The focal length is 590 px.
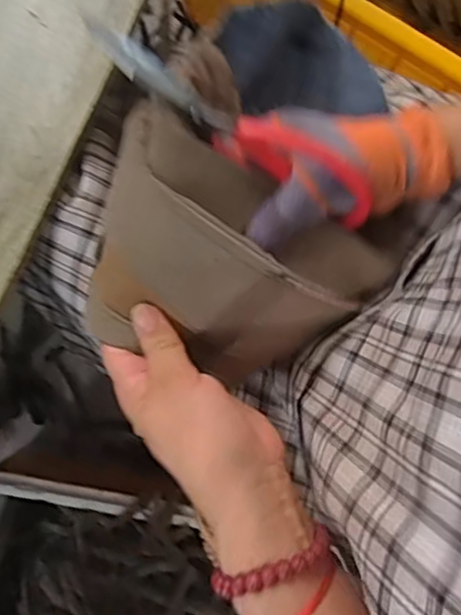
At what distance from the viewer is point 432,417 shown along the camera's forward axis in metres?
0.242

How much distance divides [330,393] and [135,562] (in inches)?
19.69

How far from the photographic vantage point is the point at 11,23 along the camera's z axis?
40.3cm

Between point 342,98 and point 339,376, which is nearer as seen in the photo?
point 339,376

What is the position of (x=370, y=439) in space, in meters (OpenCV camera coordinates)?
(0.063, 0.057, 0.286)

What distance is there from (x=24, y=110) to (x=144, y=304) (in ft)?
0.592

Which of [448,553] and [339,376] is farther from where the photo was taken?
[339,376]

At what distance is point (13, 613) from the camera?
2.639 feet

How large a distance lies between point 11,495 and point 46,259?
426mm

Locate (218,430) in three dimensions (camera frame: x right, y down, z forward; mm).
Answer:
(-6, 58, 312)

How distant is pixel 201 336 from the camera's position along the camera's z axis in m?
0.347

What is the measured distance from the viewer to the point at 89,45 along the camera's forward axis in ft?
1.306

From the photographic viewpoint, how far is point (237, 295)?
1.079 feet

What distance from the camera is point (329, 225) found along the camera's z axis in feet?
1.127

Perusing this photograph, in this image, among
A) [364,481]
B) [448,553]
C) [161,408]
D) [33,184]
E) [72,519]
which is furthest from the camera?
[72,519]

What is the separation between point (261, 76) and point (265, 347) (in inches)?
6.92

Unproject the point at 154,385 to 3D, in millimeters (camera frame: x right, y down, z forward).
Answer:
(-40, 38, 322)

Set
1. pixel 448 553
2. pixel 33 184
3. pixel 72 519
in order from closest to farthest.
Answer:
pixel 448 553, pixel 33 184, pixel 72 519

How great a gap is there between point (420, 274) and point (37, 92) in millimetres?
289

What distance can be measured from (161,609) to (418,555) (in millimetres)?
579

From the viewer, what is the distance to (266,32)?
360 mm

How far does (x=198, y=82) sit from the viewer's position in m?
0.321
